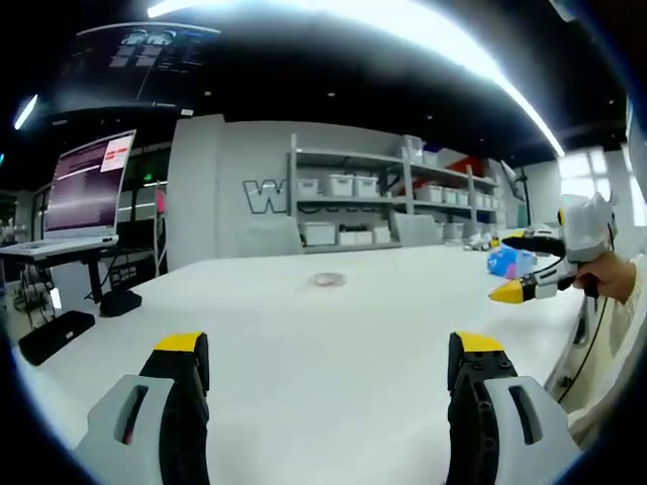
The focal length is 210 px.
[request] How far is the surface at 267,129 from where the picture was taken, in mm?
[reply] 2865
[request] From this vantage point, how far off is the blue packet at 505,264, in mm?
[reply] 411
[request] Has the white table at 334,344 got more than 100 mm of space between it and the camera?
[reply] yes
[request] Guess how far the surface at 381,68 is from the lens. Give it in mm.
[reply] 2011
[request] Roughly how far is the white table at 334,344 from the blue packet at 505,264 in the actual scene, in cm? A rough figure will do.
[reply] 49
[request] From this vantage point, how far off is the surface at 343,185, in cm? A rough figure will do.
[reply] 250
